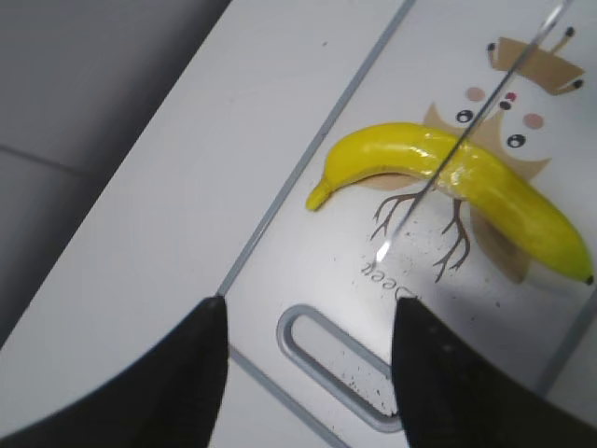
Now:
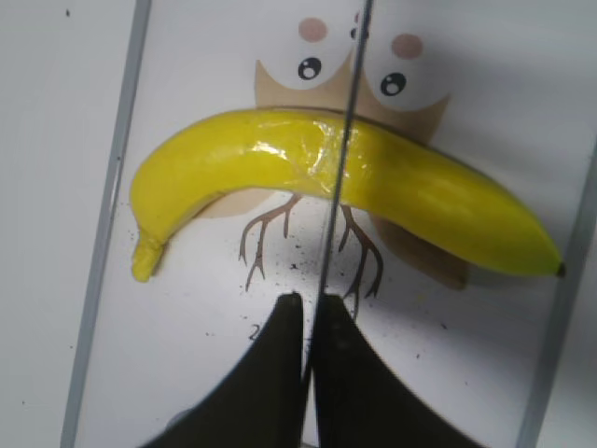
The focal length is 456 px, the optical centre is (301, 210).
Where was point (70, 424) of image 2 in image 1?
[223, 287]
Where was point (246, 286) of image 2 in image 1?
[372, 236]
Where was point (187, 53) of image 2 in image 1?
[389, 86]
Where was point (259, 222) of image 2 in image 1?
[395, 199]
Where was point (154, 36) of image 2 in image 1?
[373, 71]
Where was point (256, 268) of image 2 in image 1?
[382, 227]
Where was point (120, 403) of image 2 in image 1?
[261, 284]
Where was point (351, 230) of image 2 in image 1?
[455, 222]
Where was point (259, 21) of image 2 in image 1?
[442, 80]
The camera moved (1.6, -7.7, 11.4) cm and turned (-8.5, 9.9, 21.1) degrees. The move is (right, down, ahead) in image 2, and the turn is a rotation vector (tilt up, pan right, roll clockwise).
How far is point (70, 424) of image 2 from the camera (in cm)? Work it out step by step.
In image 1: (223, 287)
Lens distortion: small
Corrected for the turn = (223, 287) rotated by (8.5, -9.9, -21.1) degrees = (165, 260)
Shift in y = 260 - 424 = -164 px
Pixels from centre = 260 - 210 = 50 px
Depth = (focal length × move down - pixels from centre × move ahead) / shift = (456 × (-7.7) - 50 × 11.4) / (-164) = (-3511.2 - 570) / (-164) = -4081.2 / (-164) = 24.9 cm
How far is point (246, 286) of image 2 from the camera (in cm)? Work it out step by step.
In image 1: (372, 236)
Lens distortion: small
Corrected for the turn = (372, 236) rotated by (8.5, -9.9, -21.1) degrees = (287, 157)
Shift in y = 157 - 286 = -129 px
Pixels from centre = 157 - 210 = -53 px
Depth = (focal length × move down - pixels from centre × move ahead) / shift = (456 × (-7.7) - (-53) × 11.4) / (-129) = (-3511.2 - (-604.2)) / (-129) = -2907 / (-129) = 22.5 cm
